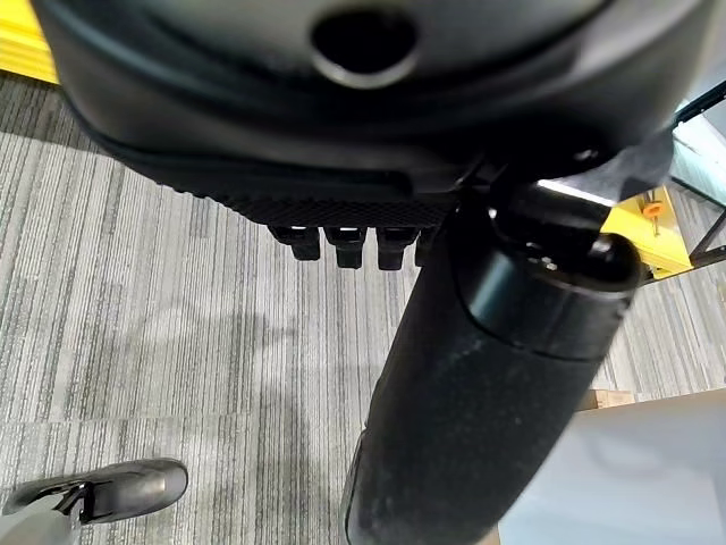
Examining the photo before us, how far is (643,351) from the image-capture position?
1104 mm

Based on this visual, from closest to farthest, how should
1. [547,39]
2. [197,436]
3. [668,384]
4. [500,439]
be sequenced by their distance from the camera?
1. [547,39]
2. [500,439]
3. [197,436]
4. [668,384]

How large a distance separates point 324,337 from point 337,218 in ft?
1.847

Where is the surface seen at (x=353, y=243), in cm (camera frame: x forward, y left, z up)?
(15.2, 1.1, 1.9)

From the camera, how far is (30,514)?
13.85 inches

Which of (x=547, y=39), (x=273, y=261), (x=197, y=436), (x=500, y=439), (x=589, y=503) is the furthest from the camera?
(x=273, y=261)

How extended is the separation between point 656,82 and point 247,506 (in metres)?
0.626

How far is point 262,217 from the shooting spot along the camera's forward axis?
87 millimetres

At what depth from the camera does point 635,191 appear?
56 millimetres

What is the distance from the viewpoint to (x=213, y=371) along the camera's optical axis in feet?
1.766

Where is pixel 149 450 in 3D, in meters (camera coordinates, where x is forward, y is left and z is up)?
(0.480, 0.319, -0.228)

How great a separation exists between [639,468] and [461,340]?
36.6 centimetres

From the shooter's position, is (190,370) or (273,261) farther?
(273,261)

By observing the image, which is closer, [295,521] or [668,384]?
[295,521]

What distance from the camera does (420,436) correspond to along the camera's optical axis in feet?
0.261

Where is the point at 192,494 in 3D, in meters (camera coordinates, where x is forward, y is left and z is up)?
(0.486, 0.262, -0.293)

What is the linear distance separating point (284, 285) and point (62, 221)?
1.094ft

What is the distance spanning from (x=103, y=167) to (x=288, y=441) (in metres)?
0.536

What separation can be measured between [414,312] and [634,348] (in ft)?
4.274

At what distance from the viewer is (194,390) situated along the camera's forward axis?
521 mm

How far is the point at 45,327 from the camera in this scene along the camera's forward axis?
1.549ft

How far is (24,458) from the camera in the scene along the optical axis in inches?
16.61

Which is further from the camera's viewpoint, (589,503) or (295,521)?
(295,521)
